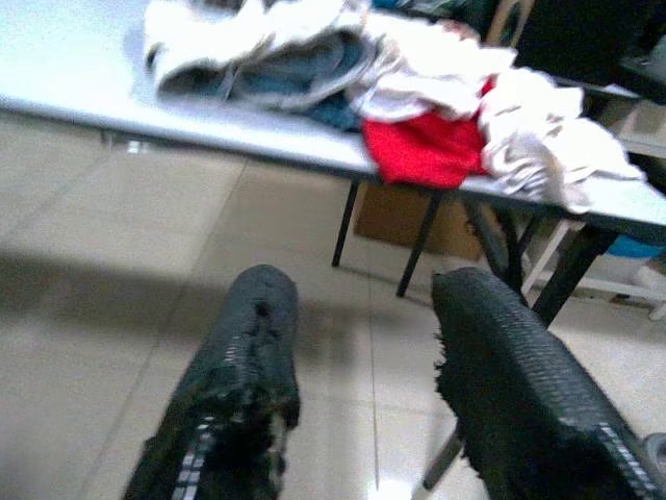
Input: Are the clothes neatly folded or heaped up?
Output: They are heaped up in a loose, crumpled pile.
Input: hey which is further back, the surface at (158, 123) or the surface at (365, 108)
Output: The surface at (365, 108)
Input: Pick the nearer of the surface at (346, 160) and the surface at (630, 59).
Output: The surface at (346, 160)
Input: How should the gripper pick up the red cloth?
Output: Pinch the part hanging over the table's edge and lift slowly, so the white fabric beside it isn't dragged along.
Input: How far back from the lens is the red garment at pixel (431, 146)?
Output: 46.9cm
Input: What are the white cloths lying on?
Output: They are lying on the table, along with other fabric items.
